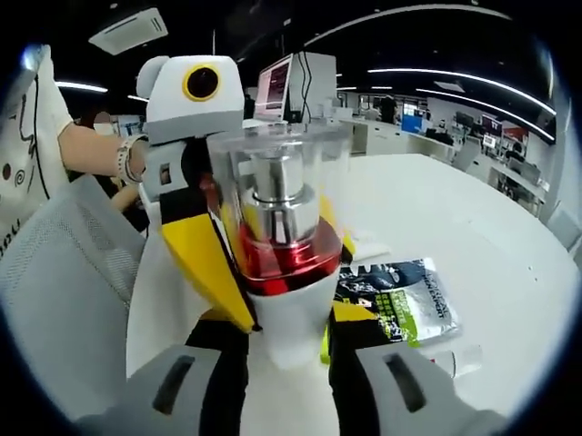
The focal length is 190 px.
I need to know which of pixel <214, 90> and pixel <439, 157> is farther from the camera.
Answer:
Depth comparison of pixel <214, 90> and pixel <439, 157>: the farther is pixel <439, 157>.
From the camera, how far is pixel <207, 112> in m?
Answer:
Seen from the camera, pixel <207, 112> lies at a depth of 0.110 metres.
what is distance of pixel <235, 87> to the camera
I need it in m.
Answer:
Pixel <235, 87> is at a depth of 0.114 metres.
